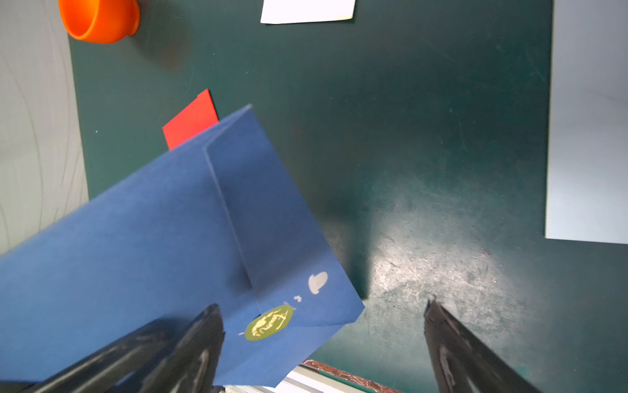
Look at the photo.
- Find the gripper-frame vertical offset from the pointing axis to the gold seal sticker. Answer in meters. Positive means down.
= 0.038
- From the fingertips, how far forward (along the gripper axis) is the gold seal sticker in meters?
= 0.024
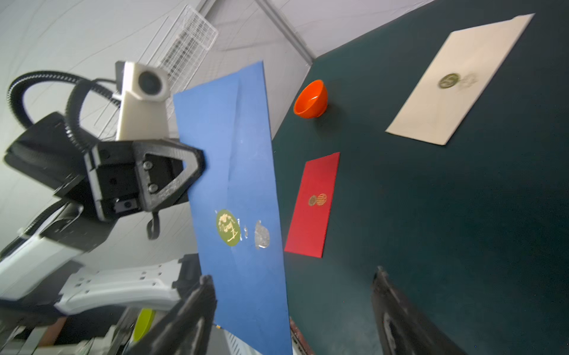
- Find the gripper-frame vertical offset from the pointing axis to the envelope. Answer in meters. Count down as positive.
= -0.008
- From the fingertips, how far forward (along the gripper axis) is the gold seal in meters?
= 0.073
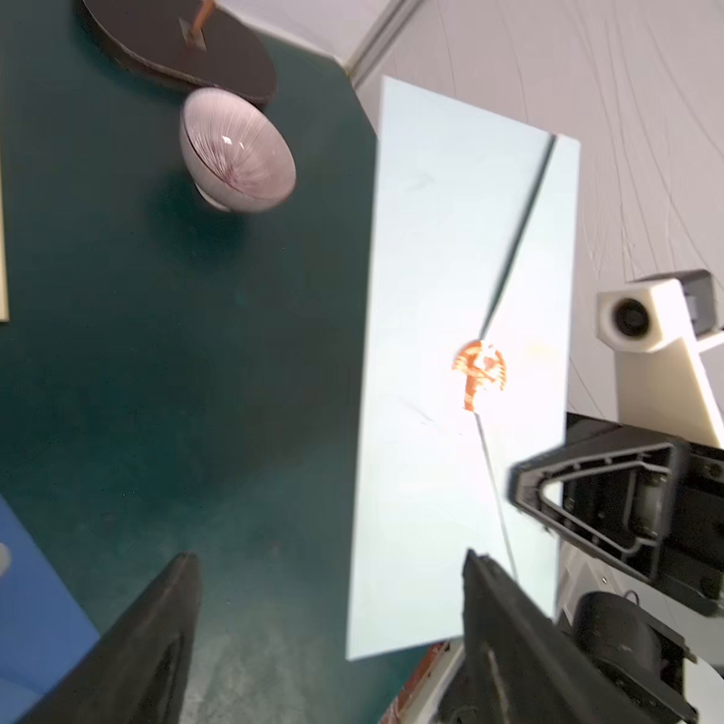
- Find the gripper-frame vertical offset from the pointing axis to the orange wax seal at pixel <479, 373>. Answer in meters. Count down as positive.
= -0.006
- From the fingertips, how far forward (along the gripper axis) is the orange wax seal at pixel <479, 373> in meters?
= 0.080
